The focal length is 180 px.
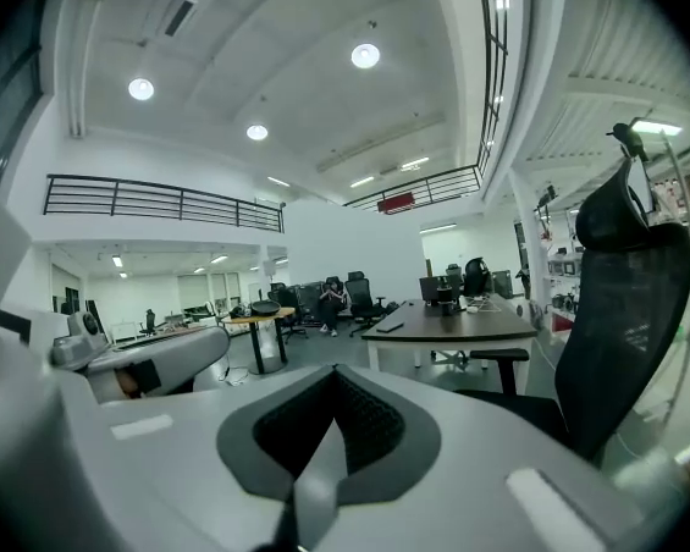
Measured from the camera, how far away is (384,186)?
26.411 feet

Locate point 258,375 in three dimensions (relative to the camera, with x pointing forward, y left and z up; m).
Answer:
(1.948, 1.047, -1.215)

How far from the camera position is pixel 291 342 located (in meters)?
3.138

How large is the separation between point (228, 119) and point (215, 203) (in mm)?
2514

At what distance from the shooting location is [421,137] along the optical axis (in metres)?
5.304

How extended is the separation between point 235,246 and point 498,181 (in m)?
5.960

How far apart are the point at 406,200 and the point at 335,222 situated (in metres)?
2.266

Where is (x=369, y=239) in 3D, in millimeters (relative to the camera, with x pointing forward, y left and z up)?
(4043, -544, 802)

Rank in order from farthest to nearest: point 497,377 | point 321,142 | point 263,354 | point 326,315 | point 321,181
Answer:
1. point 321,181
2. point 321,142
3. point 326,315
4. point 263,354
5. point 497,377

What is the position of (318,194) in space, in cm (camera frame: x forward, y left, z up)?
(727.2, 110.2, 339.1)

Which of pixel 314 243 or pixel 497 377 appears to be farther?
pixel 314 243

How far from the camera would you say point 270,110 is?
370.0 cm

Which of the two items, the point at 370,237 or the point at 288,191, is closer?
the point at 370,237

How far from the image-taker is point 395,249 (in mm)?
3797

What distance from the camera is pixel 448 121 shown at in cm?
445.9

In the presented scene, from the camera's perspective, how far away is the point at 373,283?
158.98 inches

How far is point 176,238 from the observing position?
2985 mm

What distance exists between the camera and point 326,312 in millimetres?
3737

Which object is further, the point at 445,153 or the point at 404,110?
the point at 445,153

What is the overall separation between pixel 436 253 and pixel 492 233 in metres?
1.722

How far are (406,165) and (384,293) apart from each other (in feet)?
19.106

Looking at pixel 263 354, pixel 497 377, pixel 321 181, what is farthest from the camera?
pixel 321 181

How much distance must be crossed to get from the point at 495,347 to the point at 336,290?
359.5 centimetres
